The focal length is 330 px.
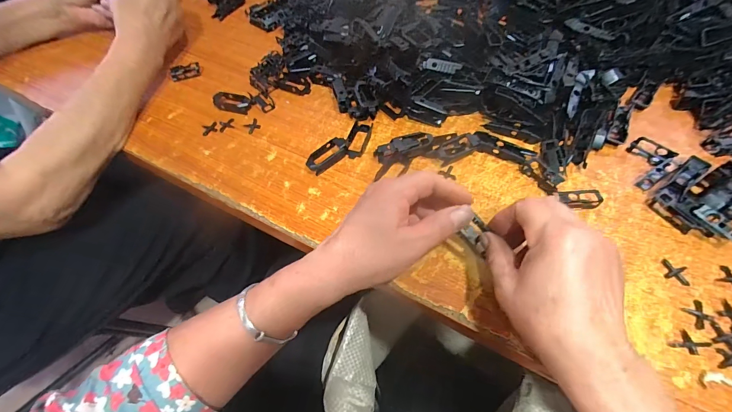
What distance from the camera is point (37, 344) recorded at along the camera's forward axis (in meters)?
0.400

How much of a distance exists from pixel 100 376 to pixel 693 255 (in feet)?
1.581

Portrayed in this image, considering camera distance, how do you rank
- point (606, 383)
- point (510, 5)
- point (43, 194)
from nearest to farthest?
point (606, 383) → point (43, 194) → point (510, 5)

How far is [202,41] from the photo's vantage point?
0.531 metres

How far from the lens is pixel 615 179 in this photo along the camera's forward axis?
34.3 centimetres

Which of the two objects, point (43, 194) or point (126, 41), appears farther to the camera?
point (126, 41)

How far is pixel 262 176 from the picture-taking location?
370 mm

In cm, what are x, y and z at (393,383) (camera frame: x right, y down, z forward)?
(5.2, 33.6, 63.4)

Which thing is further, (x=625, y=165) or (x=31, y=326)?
(x=31, y=326)

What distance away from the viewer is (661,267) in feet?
0.943

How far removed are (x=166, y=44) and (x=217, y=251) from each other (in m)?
0.305

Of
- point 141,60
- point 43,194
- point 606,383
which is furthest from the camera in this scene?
point 141,60

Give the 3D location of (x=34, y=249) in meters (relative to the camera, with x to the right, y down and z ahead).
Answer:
(-0.394, 0.052, 0.398)

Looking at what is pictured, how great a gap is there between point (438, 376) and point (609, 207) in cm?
46.5

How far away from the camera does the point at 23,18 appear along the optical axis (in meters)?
0.522

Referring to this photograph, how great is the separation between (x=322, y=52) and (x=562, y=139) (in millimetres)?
314

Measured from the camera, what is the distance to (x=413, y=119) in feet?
1.337

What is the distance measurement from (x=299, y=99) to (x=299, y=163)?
11.1 cm

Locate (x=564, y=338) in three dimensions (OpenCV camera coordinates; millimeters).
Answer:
(117, 78, 197)

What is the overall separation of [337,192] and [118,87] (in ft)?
0.956

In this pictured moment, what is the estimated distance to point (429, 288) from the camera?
11.36 inches

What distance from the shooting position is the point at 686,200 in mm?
307

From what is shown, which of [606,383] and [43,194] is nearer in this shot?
[606,383]
